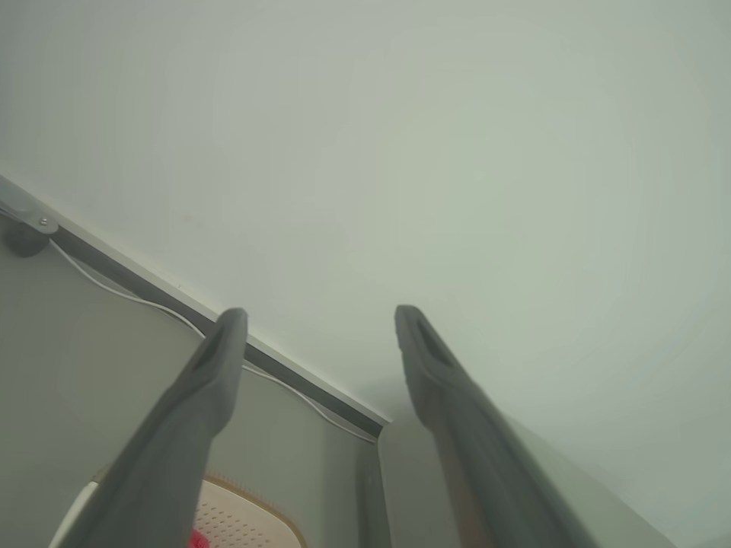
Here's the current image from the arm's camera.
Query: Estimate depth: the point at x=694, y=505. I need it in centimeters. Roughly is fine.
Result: about 128 cm
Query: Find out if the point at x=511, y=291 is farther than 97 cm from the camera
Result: no
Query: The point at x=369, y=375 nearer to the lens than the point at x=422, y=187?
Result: no
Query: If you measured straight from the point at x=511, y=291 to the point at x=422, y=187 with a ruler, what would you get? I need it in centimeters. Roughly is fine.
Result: about 29 cm
